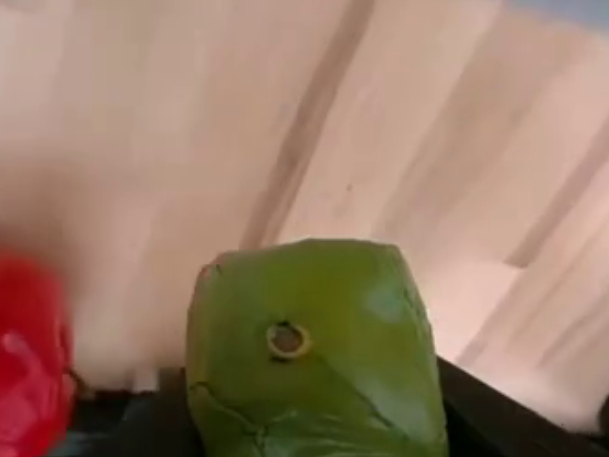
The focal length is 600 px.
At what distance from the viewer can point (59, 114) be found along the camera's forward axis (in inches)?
7.82

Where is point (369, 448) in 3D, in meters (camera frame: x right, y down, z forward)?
(0.008, 0.026, 0.070)

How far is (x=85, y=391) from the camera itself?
0.27m

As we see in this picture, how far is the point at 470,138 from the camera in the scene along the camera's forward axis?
0.25 meters

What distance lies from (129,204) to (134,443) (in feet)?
0.56

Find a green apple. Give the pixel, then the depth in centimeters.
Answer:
[312, 382], 7.2 centimeters

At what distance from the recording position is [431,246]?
0.28 metres

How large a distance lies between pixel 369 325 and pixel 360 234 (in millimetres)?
189

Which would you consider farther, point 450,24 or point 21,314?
point 450,24

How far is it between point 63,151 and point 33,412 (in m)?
0.09

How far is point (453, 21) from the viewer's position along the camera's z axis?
0.716ft

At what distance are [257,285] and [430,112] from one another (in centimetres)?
17.5

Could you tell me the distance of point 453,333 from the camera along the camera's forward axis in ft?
1.05

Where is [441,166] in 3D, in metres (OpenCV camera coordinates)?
(0.056, -0.026, 0.254)

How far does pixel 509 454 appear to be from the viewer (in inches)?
2.58

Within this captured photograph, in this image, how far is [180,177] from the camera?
22.5cm

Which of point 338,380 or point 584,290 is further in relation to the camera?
point 584,290
